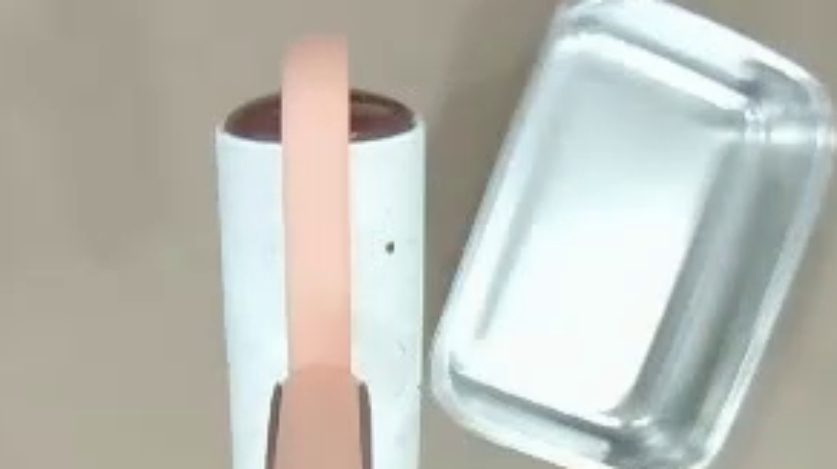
Out of the tray at column 657, row 185 and the white roller at column 389, row 156, the one further from the camera is the tray.
Taking its longest dimension, the tray at column 657, row 185 measures about 19 centimetres.
distance from the white roller at column 389, row 156 to the tray at column 657, row 185 is roughly 30 centimetres
